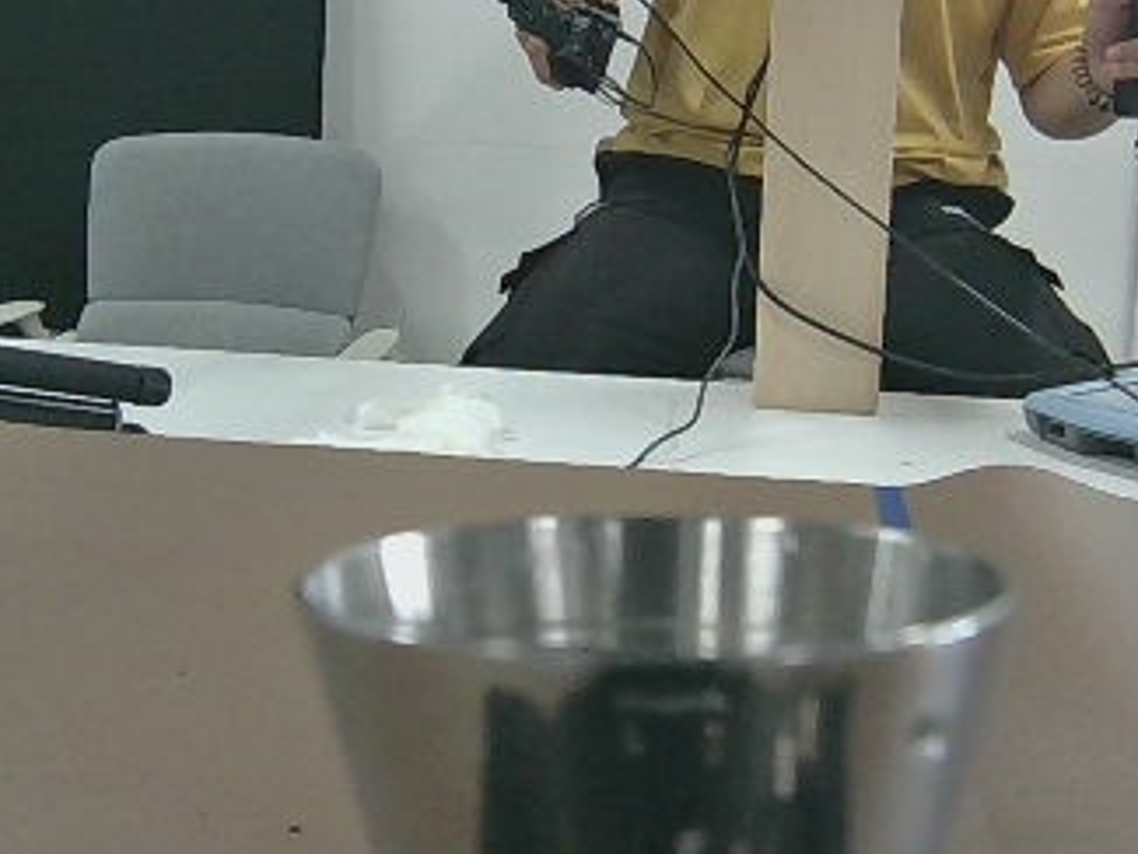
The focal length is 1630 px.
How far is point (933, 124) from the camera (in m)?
1.63
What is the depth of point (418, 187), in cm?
256.9
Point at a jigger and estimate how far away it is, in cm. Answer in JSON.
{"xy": [656, 750], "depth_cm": 18.4}
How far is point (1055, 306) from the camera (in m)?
1.46
